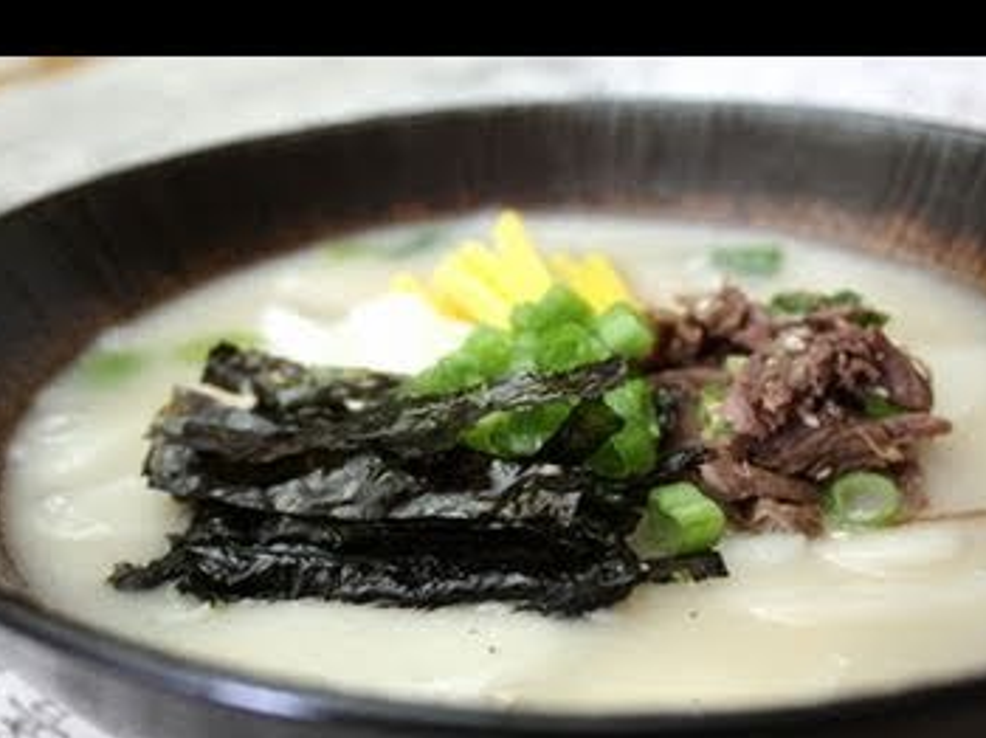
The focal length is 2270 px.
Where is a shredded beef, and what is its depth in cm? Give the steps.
Position in the image: (790, 404)
Endpoints: (652, 359), (919, 446)
Span in the image = √((919 - 652)² + (446 - 359)²) = 281 px
Physical span ≈ 3.9 cm
Distance = focal length · physical span / span in the image = 2270 · 3.9 / 281 = 31.5 cm
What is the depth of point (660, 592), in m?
0.296
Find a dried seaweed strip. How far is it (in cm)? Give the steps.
Position in the image: (387, 567)
Endpoints: (122, 567), (635, 573)
Span in the image = √((635 - 122)² + (573 - 567)²) = 513 px
Physical span ≈ 6.7 cm
Distance = focal length · physical span / span in the image = 2270 · 6.7 / 513 = 29.6 cm
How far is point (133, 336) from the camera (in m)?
0.370
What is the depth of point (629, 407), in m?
0.312
